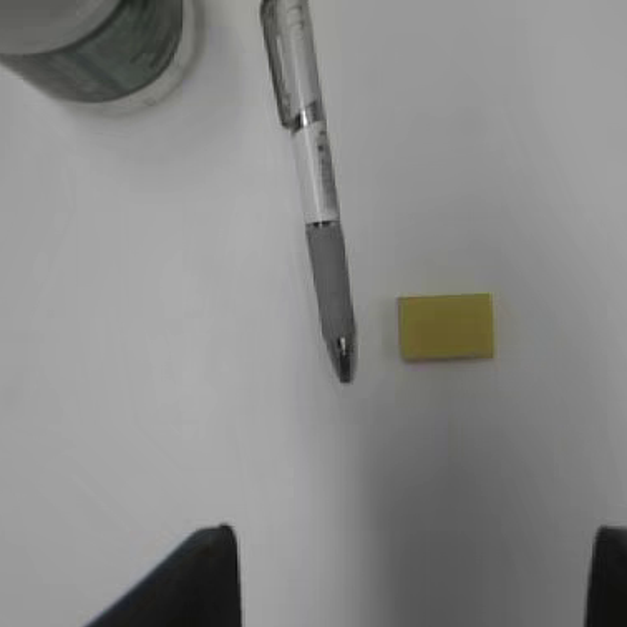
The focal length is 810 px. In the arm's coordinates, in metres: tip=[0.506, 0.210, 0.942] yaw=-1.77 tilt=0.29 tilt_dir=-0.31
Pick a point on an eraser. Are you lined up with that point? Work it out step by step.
Eraser: at (445, 325)
Where the gripper would land: (388, 419)
Error right in the picture ≈ 0.019 m
Error up in the picture ≈ 0.033 m
Picture right, in the arm's axes = (cos(yaw), sin(yaw)) = (cos(-1.77), sin(-1.77)) = (-0.198, -0.980)
Picture up, in the arm's axes = (-sin(yaw), cos(yaw)) = (0.980, -0.198)
Move = error right * picture right + error up * picture up = 0.019 * (-0.198, -0.980) + 0.033 * (0.980, -0.198) = (0.029, -0.025) m
Target = tip + move = (0.506, 0.210) + (0.029, -0.025) = (0.535, 0.185) m
Distance to move = sqrt(0.029^2 + (-0.025)^2) = 0.038 m
Lined up (within 0.02 m)? 0.038 >= 0.02, so no
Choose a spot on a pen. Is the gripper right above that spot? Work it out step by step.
Pen: at (315, 184)
Where the gripper would land: (388, 419)
Error right in the picture ≈ -0.024 m
Error up in the picture ≈ 0.080 m
Picture right, in the arm's axes = (cos(yaw), sin(yaw)) = (cos(-1.77), sin(-1.77)) = (-0.198, -0.980)
Picture up, in the arm's axes = (-sin(yaw), cos(yaw)) = (0.980, -0.198)
Move = error right * picture right + error up * picture up = -0.024 * (-0.198, -0.980) + 0.080 * (0.980, -0.198) = (0.083, 0.008) m
Target = tip + move = (0.506, 0.210) + (0.083, 0.008) = (0.589, 0.218) m
Distance to move = sqrt(0.083^2 + 0.008^2) = 0.083 m
Lined up (within 0.02 m)? 0.083 >= 0.02, so no
